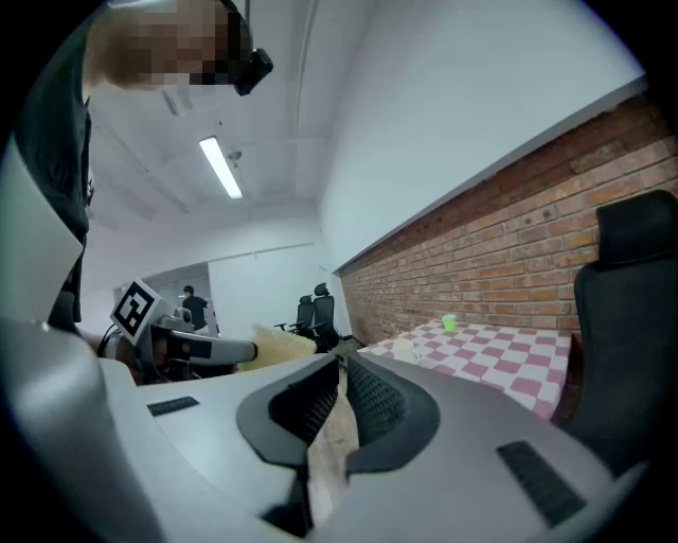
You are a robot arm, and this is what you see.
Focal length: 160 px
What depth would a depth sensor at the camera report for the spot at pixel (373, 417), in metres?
About 0.07 meters.

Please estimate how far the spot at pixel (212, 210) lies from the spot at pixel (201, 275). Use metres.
About 1.46 meters.

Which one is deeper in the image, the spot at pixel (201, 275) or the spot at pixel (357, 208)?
The spot at pixel (201, 275).

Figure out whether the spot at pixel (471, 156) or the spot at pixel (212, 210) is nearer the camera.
The spot at pixel (471, 156).

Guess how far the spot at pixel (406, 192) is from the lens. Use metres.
About 0.88 meters.

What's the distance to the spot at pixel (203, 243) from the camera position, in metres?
About 2.77 meters.

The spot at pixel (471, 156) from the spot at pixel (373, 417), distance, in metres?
About 0.85 meters.

